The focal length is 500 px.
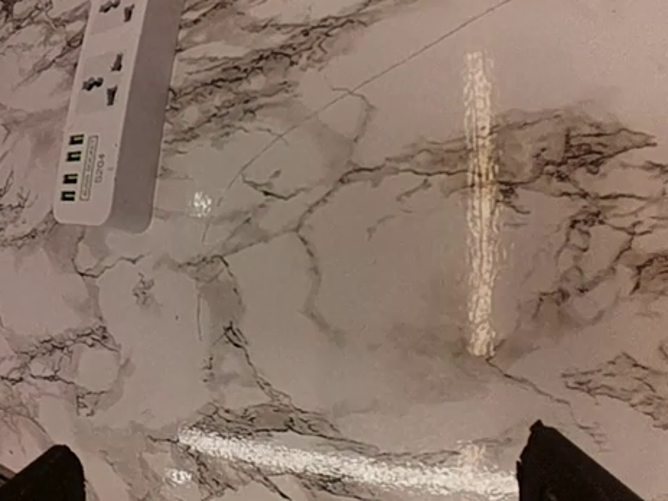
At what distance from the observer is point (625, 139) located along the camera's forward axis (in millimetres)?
175

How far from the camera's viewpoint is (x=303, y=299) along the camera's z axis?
0.718 feet

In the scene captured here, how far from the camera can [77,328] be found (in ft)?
0.880

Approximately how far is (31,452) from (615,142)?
0.382m

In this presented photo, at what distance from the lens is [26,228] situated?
29.4 centimetres

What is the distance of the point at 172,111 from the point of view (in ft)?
0.834

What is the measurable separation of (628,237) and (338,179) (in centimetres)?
12.5

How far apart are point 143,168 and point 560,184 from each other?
0.654ft

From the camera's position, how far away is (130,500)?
9.69 inches

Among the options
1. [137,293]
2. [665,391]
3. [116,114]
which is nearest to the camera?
[665,391]

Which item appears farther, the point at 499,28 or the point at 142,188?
the point at 142,188

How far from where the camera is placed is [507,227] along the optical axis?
7.52 inches

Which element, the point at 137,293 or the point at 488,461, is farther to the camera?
the point at 137,293

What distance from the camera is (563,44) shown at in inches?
7.31

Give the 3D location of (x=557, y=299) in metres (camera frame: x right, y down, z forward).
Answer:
(0.087, 0.020, 0.182)

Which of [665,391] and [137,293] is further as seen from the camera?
[137,293]

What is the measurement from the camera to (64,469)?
3.27 inches

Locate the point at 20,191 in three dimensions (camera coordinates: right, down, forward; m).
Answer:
(-0.219, -0.040, 0.300)

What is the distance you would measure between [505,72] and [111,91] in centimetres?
19.4

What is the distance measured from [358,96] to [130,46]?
124 millimetres

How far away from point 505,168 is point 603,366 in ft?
0.289

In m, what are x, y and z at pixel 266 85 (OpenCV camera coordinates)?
(-0.033, -0.081, 0.234)

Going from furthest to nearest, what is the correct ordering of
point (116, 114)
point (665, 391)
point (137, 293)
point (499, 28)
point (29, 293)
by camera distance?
point (29, 293) > point (137, 293) > point (116, 114) > point (499, 28) > point (665, 391)
